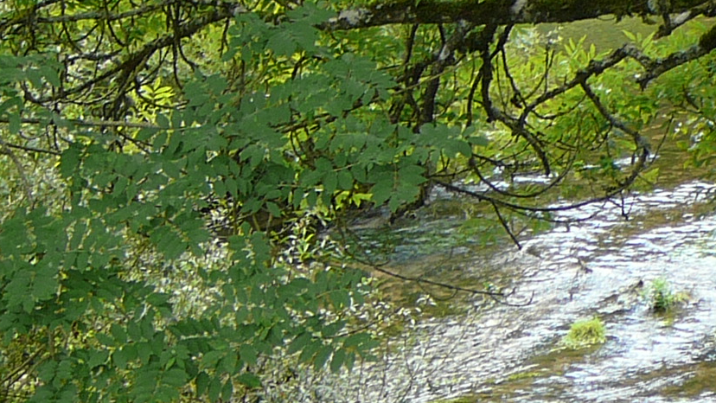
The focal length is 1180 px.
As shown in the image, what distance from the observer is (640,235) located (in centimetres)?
1035

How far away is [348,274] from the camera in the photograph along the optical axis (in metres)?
2.91

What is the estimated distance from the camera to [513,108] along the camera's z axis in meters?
4.95

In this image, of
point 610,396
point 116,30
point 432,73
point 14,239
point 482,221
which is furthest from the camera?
point 482,221

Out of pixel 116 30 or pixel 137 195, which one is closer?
pixel 137 195

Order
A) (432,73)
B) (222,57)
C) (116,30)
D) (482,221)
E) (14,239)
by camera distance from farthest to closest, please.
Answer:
1. (482,221)
2. (116,30)
3. (432,73)
4. (222,57)
5. (14,239)

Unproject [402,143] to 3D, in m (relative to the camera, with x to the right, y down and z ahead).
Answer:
(0.11, -0.14, 2.87)

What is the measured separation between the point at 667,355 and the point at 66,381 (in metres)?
6.36

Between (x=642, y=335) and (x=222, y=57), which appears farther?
(x=642, y=335)

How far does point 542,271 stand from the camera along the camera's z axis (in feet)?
32.5

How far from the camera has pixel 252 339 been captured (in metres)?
2.91

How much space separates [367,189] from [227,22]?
210cm

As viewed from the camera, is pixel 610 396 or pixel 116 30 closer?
pixel 116 30

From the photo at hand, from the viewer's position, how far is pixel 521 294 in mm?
9460

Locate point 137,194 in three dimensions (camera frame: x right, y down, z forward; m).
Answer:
(-0.54, -0.02, 2.96)

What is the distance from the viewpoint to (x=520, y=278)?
973 centimetres

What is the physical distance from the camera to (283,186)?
2.99 m

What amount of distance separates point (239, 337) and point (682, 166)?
917 centimetres

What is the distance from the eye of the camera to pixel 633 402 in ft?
26.2

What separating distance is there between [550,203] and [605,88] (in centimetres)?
494

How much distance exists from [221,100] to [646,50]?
7.25 feet

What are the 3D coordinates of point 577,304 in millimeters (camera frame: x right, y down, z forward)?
(1757, 828, 9361)

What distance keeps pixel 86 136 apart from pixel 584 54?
94.0 inches
